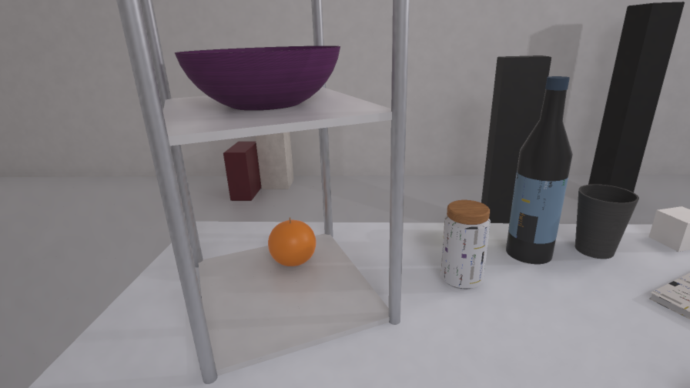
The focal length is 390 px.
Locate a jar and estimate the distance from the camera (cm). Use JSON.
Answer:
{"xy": [465, 243], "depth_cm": 56.5}

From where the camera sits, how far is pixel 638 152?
2.176 m

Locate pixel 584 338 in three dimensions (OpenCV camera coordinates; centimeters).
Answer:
(30.6, 18.5, 49.8)

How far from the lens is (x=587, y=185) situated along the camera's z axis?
2.259 ft

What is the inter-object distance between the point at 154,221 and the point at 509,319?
7.550 feet

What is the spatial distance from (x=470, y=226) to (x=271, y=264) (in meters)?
0.333

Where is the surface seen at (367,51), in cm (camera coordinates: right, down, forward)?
(15.6, -97.7, 267.6)

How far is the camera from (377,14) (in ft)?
8.471

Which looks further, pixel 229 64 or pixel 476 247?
pixel 476 247

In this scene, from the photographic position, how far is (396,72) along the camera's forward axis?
408mm

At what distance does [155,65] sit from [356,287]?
0.439m

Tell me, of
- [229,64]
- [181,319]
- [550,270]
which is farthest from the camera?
[550,270]

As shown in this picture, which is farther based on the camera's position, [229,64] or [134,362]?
[134,362]

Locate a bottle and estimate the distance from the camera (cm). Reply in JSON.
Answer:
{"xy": [541, 181], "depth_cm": 60.5}

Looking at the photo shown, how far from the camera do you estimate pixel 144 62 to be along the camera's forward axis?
31.9 cm

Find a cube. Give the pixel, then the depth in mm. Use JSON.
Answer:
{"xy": [672, 228], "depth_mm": 685}

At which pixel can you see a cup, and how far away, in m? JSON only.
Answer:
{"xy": [602, 219], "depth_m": 0.636}

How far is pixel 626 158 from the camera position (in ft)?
7.194

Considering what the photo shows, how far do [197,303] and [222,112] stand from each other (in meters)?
0.216

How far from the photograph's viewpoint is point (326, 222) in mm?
752

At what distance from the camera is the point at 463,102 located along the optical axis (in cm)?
275.4
